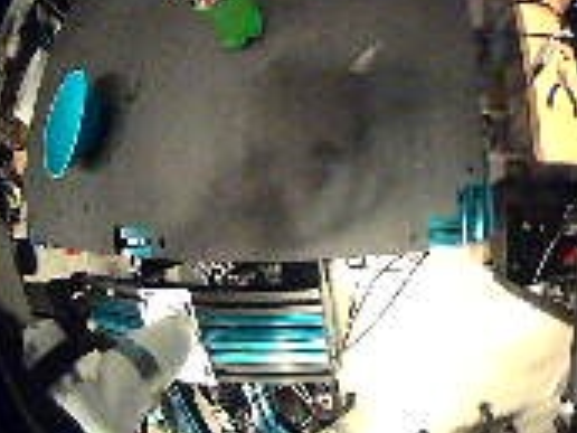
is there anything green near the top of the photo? Yes, there's a green object near the top edge.
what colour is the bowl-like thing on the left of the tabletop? Bright blue, slightly teal
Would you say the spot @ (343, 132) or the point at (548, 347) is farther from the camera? point at (548, 347)
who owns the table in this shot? Can't tell who owns it from a photo.
